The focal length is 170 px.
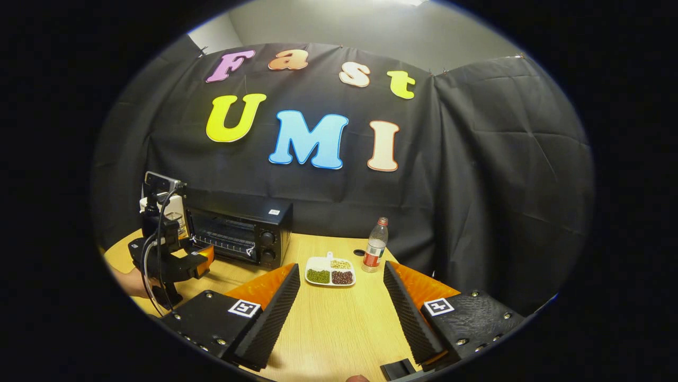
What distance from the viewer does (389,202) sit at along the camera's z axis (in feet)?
2.60

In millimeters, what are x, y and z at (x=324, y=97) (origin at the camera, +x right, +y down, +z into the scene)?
(-77, -524, 687)

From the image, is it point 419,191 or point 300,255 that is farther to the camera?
point 419,191

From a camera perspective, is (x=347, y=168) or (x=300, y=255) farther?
(x=347, y=168)

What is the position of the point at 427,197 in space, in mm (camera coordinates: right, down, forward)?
(445, 16, 797)

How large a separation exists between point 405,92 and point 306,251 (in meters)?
1.04

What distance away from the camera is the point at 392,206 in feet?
2.61

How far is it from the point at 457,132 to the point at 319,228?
0.89m

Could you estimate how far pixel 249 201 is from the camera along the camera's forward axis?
0.51m

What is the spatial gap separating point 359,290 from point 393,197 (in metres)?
0.53

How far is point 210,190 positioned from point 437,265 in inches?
48.12

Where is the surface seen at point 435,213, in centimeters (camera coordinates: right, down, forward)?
(49.3, 11.0, 78.6)

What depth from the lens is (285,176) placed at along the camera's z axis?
2.304ft

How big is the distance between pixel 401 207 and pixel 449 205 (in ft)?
0.81

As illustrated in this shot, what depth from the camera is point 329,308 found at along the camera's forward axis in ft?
1.02

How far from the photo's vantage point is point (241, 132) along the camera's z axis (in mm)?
638

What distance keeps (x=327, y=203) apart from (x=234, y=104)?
0.73 m

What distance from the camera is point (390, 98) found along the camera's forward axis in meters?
0.75

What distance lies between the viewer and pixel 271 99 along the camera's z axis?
641 millimetres

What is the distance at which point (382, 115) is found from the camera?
747 millimetres
